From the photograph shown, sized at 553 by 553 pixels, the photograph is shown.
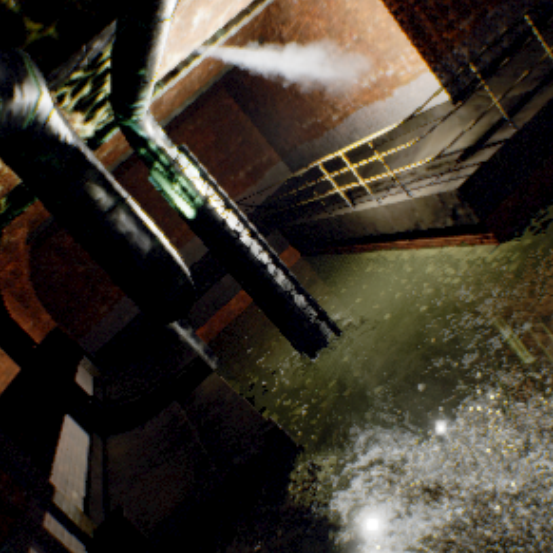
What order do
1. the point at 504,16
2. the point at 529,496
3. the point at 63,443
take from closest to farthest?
1. the point at 63,443
2. the point at 529,496
3. the point at 504,16

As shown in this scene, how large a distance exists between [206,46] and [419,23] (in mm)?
4165

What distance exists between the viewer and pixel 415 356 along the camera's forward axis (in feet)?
54.1

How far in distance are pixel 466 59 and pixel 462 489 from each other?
330 inches

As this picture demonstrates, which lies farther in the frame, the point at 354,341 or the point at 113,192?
the point at 354,341

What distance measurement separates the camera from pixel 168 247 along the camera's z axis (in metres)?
5.68

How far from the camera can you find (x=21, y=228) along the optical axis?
45.2 ft

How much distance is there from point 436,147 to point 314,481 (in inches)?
335

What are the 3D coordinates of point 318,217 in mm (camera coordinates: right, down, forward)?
(1034, -1467, 15938)

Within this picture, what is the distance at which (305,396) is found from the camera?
63.4ft

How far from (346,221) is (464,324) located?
349 cm

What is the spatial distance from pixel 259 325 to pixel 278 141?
629 cm

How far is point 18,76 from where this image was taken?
373 cm

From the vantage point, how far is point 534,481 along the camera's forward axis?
35.4 ft

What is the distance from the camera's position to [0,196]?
9.66 m

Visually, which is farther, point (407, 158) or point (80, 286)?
point (80, 286)

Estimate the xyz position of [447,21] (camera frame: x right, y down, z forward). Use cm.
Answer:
(325, -486, 1229)

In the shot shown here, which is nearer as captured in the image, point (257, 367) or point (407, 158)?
point (407, 158)

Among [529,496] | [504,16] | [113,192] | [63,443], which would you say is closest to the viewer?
[113,192]

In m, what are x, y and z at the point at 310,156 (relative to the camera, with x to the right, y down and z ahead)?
(1.02, -3.71, 19.60)

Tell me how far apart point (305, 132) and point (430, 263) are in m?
7.61

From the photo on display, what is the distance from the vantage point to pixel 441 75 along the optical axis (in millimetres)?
12275

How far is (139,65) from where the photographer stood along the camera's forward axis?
282 inches
